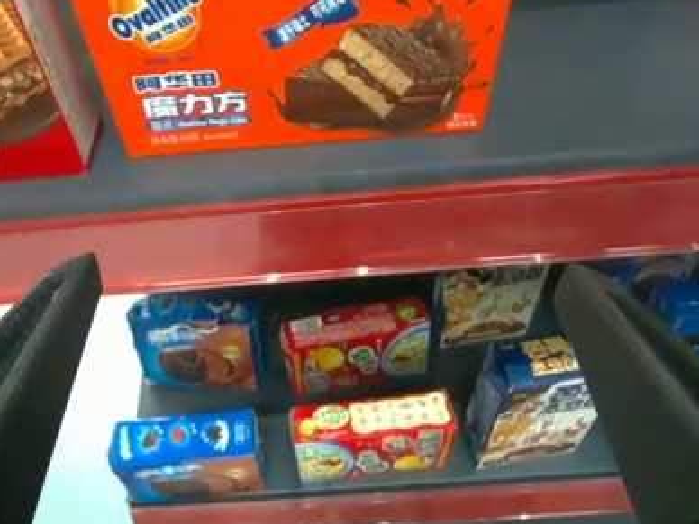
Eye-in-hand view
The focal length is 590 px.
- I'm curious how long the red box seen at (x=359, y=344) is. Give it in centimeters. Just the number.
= 14.5
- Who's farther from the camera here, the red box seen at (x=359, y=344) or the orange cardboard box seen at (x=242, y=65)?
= red box
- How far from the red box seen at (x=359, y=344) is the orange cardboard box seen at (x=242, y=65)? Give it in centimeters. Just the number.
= 37.9
